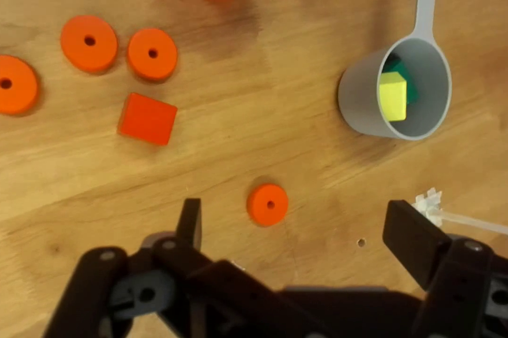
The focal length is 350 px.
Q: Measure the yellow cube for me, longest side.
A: I make the yellow cube about 0.04 meters.
